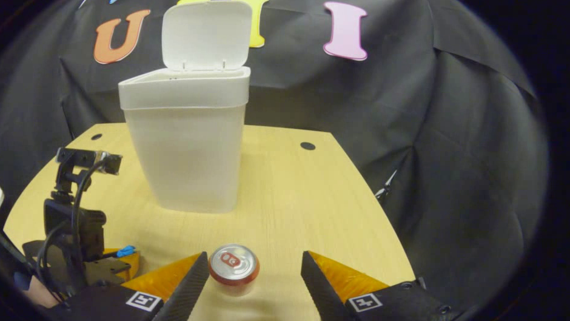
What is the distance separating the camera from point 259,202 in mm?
408

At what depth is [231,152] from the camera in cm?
28.5

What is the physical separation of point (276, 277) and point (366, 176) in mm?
767

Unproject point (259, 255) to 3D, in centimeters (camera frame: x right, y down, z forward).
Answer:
(-3.9, 18.6, 29.6)

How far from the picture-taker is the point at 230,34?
0.999 ft

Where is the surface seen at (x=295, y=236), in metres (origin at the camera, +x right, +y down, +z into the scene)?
(0.023, 0.163, 0.345)

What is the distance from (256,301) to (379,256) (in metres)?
0.262

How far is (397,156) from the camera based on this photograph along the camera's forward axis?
2.615 ft

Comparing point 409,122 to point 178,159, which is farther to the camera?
point 409,122

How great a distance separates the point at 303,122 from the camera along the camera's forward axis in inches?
30.15

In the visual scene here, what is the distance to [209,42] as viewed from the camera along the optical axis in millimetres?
308

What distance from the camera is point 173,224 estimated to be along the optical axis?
12.16 inches

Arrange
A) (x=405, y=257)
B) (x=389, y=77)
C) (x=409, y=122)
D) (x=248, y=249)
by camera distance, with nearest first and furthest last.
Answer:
(x=248, y=249) → (x=405, y=257) → (x=389, y=77) → (x=409, y=122)

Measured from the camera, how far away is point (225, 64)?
1.149 ft

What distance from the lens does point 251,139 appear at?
650 millimetres

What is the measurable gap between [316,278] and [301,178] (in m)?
0.409

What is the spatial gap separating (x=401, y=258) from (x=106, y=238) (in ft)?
2.034

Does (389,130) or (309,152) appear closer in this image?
(309,152)

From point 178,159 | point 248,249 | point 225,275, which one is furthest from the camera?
point 178,159

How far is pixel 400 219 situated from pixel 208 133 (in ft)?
3.306

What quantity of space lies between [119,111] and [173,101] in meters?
0.722

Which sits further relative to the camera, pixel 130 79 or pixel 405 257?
pixel 405 257

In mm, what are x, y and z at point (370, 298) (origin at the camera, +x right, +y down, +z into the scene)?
(46, 74, 63)
